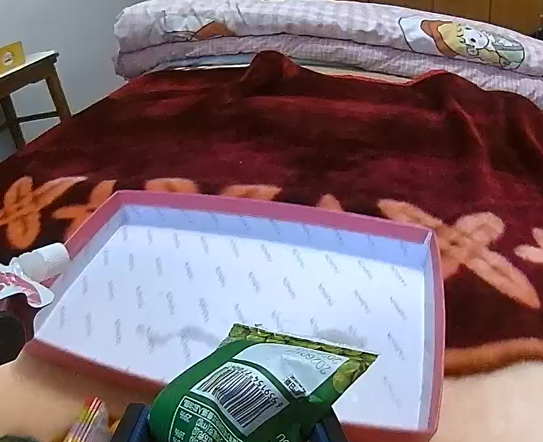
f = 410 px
Checking: how far is the pink tray at (431, 327) from my camera right now? Reply in plain English. -> I'd estimate 24.3 centimetres.
Given the surface at (425, 319) and the green packet at (250, 405), return the one farther from the camera. Reply in plain English. -> It's the surface at (425, 319).
How far away from the viewer does the surface at (363, 79) sit? Reply in plain English. -> Its depth is about 82.8 centimetres.
Next, the distance between the green packet at (250, 405) and the surface at (425, 319). Reply in plain English. -> Looks like 20.1 centimetres.
